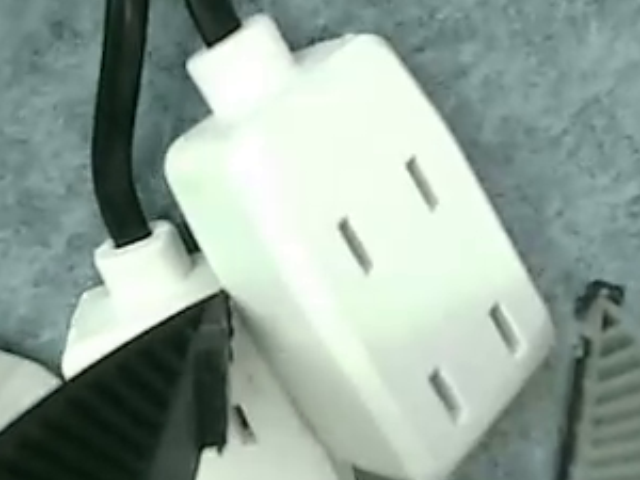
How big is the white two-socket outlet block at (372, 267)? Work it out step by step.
Real span ~ 5.4 cm
Edge pixels: (232, 36), (477, 441)
Span in pixels = sqrt((477 - 232)**2 + (441 - 36)**2) = 473 px
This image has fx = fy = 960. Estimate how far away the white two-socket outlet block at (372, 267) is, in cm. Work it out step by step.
Depth = focal length * real span / span in pixels = 960 * 5.4 / 473 = 11.0 cm
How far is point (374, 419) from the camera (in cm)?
11.2
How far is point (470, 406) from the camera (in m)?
0.110
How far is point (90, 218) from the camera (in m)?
0.134
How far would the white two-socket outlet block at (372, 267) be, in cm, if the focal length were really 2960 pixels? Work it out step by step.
Depth = focal length * real span / span in pixels = 2960 * 5.4 / 473 = 33.8 cm
